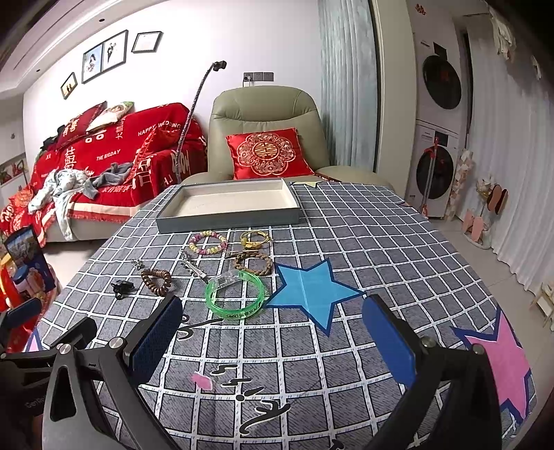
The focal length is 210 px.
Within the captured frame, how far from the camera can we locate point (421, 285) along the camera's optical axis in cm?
25.9

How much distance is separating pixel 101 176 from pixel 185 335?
4.708 feet

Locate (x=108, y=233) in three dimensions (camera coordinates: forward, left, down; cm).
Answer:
(111.1, 107.7, -1.7)

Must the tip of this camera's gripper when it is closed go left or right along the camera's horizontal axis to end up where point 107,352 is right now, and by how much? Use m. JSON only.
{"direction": "left", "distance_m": 0.062}

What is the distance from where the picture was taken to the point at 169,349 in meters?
0.189

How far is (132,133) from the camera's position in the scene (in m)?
1.358

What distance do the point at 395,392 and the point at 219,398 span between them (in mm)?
166

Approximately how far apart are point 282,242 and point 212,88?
1.783 meters

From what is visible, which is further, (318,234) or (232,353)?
(318,234)

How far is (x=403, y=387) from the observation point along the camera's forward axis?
139 mm

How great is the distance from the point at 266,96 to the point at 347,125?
55.7 centimetres

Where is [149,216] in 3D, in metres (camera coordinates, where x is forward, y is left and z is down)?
(0.476, 0.310, -0.050)

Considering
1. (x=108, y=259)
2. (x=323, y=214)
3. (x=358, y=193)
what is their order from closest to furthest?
1. (x=108, y=259)
2. (x=323, y=214)
3. (x=358, y=193)

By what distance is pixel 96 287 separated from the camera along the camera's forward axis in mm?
260

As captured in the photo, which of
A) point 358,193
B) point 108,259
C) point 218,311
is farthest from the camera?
point 358,193

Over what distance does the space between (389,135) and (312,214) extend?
3.227ft

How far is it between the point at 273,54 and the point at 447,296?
203.0 centimetres

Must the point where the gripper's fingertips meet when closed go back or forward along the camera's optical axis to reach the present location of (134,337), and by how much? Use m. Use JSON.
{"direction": "back", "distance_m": 0.064}

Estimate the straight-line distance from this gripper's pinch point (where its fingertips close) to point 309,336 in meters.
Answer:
0.115

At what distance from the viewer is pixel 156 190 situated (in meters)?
0.959

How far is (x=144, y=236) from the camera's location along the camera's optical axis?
0.395m

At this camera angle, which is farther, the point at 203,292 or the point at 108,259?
the point at 108,259

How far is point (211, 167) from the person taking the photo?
1260mm

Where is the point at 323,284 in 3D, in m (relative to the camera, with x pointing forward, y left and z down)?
(0.279, -0.072, 0.065)

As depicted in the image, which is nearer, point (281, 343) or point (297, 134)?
point (281, 343)

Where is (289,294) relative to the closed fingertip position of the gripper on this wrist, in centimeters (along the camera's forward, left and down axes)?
(13.6, -2.3, 3.7)

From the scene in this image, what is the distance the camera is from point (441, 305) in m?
0.218
